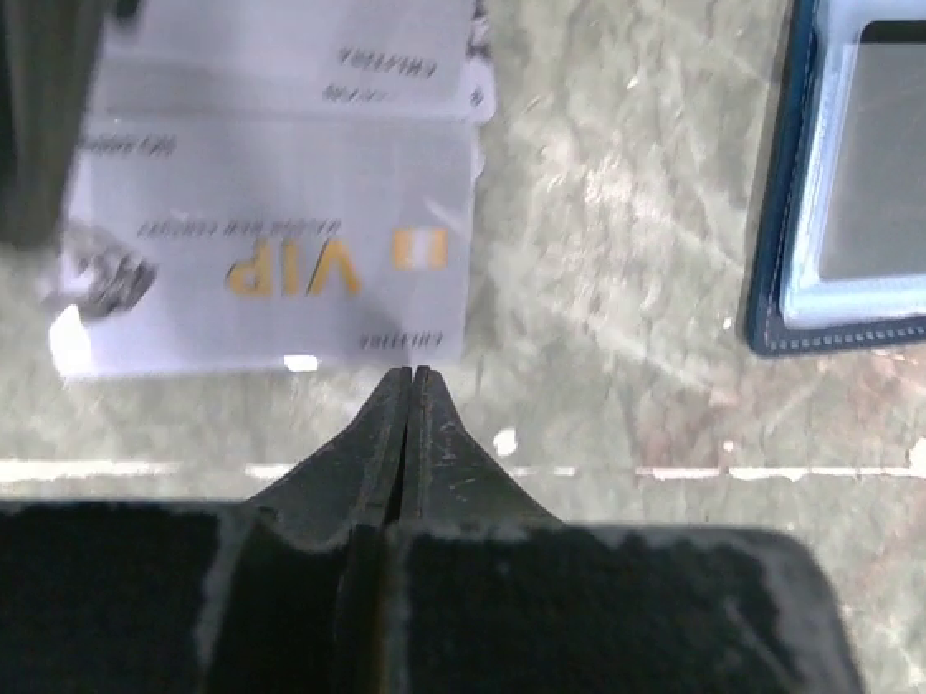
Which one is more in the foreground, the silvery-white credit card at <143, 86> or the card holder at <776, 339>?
The silvery-white credit card.
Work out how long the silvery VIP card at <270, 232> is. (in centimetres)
8.0 centimeters.
